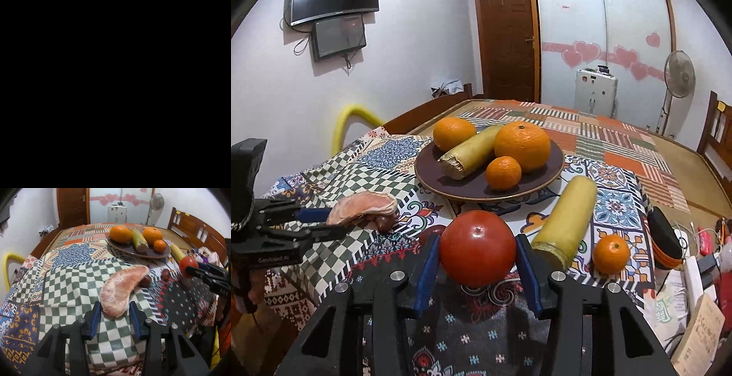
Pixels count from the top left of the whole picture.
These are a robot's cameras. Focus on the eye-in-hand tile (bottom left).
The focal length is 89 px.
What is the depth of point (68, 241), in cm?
68.6
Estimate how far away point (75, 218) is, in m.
1.90
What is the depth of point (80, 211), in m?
1.76
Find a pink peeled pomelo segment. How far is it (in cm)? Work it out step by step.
Position in the image: (122, 289)
Endpoints: (108, 278), (130, 293)
Size in pixels = √((130 - 108)² + (293 - 278)²) = 27 px
Real size ≈ 3.9 cm
Distance from the camera = focal length × real size / size in pixels = 89 × 3.9 / 27 = 12.9 cm
